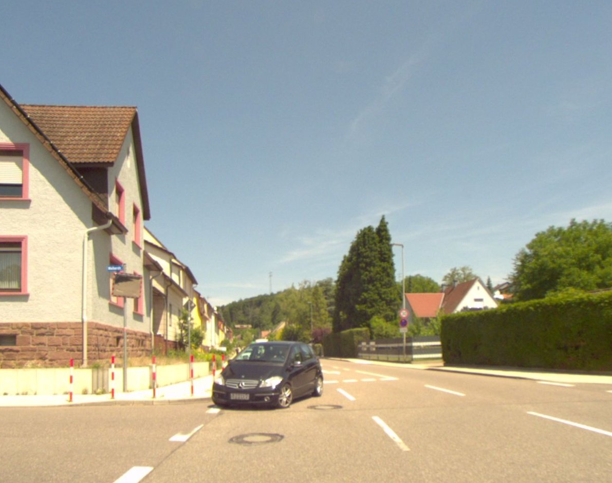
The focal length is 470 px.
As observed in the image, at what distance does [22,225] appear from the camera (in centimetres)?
1349

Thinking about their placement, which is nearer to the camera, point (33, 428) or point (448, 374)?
point (33, 428)

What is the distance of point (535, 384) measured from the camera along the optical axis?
14.5m

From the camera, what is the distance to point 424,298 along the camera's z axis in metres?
64.9

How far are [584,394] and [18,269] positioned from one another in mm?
16096

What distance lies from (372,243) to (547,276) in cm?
2569

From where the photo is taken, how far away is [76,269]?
13409mm

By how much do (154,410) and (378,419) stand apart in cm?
531

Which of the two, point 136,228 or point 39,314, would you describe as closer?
point 39,314

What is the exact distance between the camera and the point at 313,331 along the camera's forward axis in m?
70.6

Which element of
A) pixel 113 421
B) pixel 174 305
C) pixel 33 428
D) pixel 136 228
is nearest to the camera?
pixel 33 428

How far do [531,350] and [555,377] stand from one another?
2.26 meters

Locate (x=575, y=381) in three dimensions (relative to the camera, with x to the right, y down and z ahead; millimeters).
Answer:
(8631, 4525, 15025)

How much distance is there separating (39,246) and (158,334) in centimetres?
1314

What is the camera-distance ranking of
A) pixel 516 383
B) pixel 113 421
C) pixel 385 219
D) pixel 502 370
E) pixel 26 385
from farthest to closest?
pixel 385 219 → pixel 502 370 → pixel 516 383 → pixel 26 385 → pixel 113 421

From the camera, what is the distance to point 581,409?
31.0ft

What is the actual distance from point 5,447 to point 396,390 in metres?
10.5

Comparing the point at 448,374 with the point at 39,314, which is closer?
the point at 39,314

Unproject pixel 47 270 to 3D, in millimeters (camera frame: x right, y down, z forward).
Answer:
(-7588, 836, 13307)

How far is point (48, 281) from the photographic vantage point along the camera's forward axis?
13.2m

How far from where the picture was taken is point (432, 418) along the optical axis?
29.1 feet

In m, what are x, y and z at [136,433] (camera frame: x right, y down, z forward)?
(-3.02, 3.36, 7.61)

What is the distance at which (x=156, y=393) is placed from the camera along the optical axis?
13127 mm
